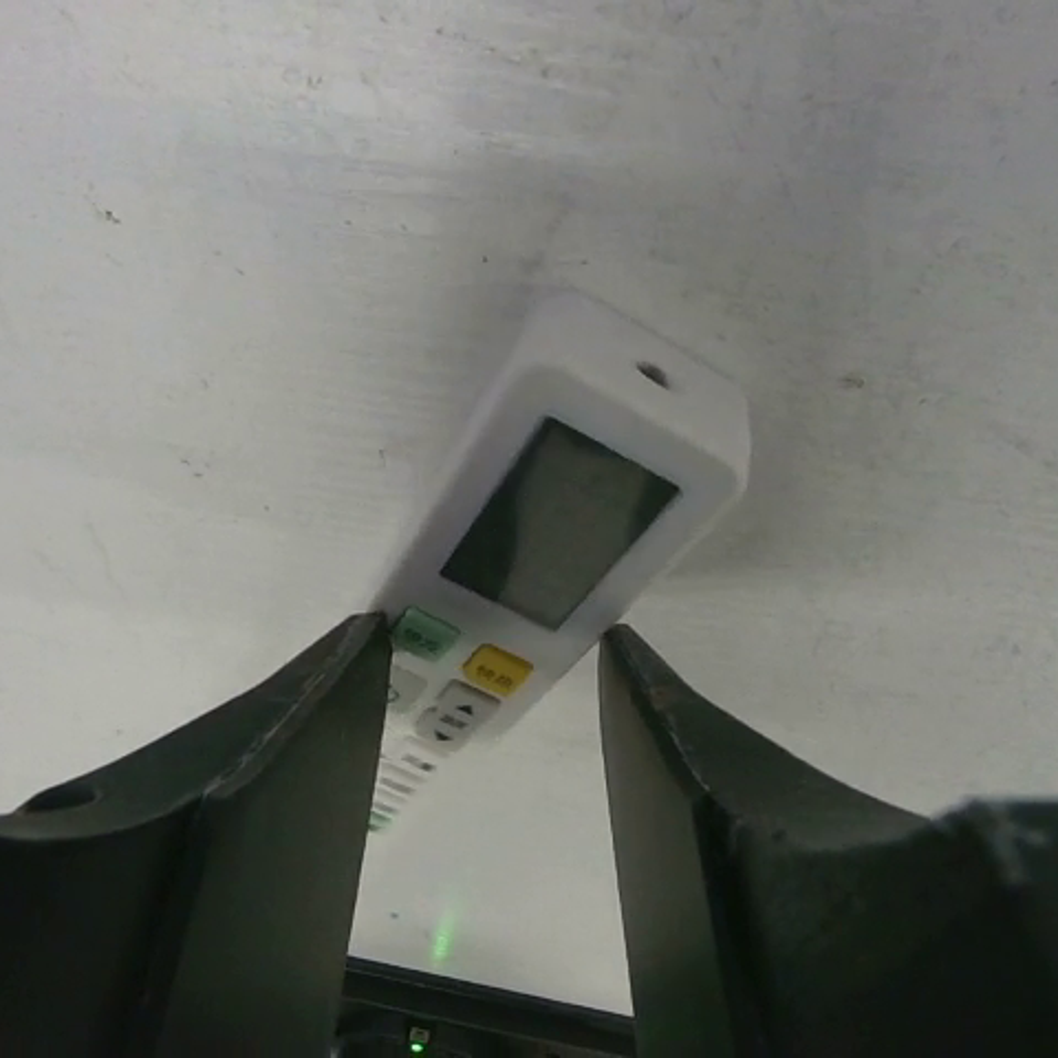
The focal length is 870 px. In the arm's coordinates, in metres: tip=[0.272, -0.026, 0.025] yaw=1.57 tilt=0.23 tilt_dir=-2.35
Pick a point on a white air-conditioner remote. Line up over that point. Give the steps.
White air-conditioner remote: at (600, 452)
Where the gripper would land: (491, 638)
Gap right in the picture ≈ 0.016 m
Gap up in the picture ≈ 0.047 m
Picture right, in the arm's axes = (cos(yaw), sin(yaw)) = (cos(1.57), sin(1.57)) = (0.001, 1.000)
Picture up, in the arm's axes = (-sin(yaw), cos(yaw)) = (-1.000, 0.001)
Move = gap right · picture right + gap up · picture up = 0.016 · (0.001, 1.000) + 0.047 · (-1.000, 0.001) = (-0.047, 0.016) m
Goal = tip + move = (0.272, -0.026) + (-0.047, 0.016) = (0.225, -0.010) m
Distance to move = √((-0.047)² + 0.016²) = 0.050 m
Lined up before moving (within 0.02 m)? 0.050 ≥ 0.02, so no
